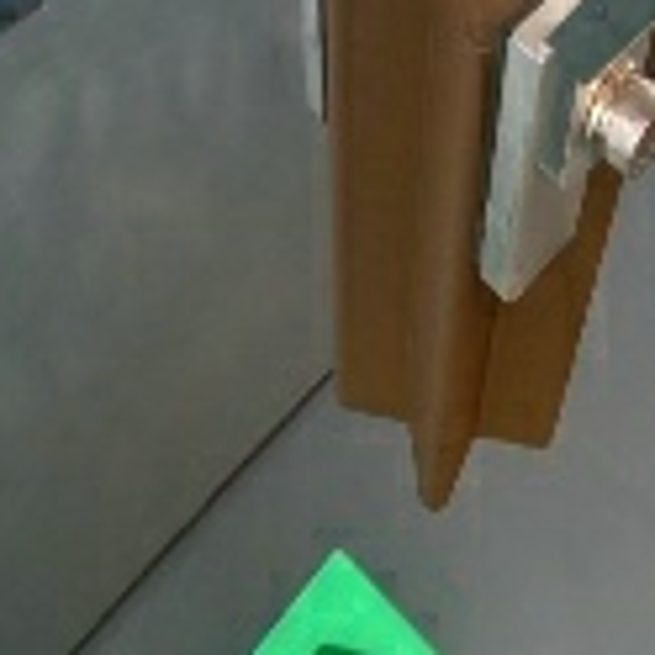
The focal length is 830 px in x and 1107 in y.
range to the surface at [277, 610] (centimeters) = 42.9
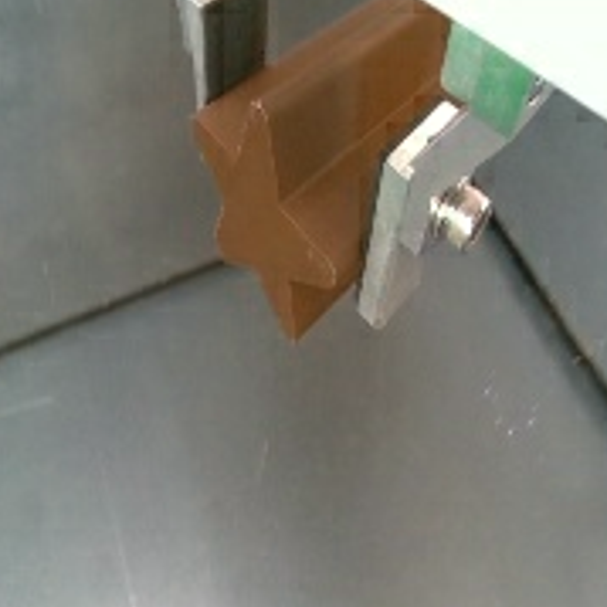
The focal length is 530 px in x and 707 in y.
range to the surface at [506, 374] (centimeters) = 29.5
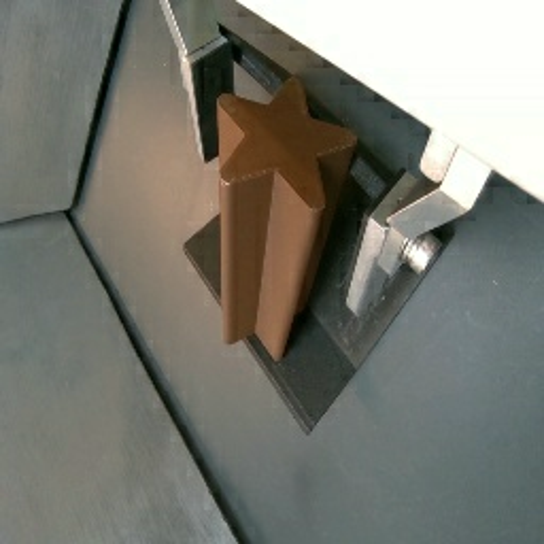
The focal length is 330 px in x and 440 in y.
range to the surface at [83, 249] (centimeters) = 35.1
